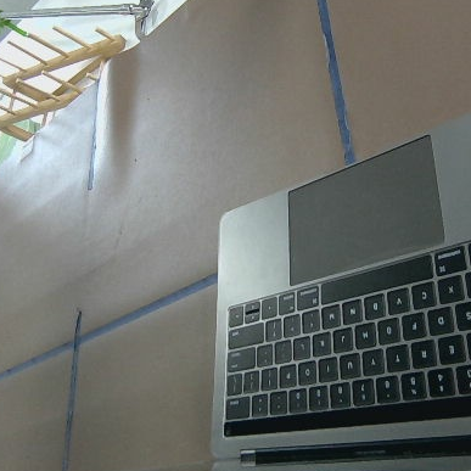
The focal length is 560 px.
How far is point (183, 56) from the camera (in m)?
0.69
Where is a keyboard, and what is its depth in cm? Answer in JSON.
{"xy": [461, 330], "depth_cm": 35.2}
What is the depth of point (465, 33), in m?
0.43
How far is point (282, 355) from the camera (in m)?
0.44
